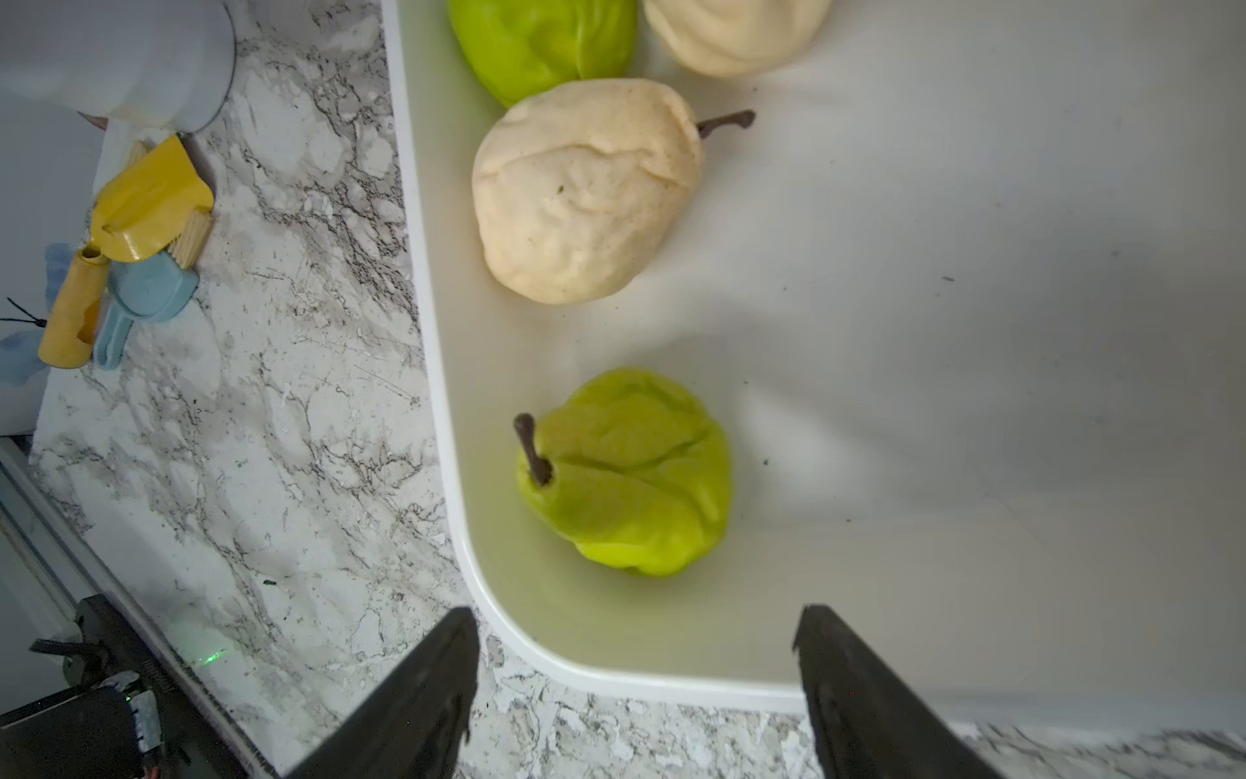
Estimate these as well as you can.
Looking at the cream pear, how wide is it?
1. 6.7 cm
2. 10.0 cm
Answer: 1
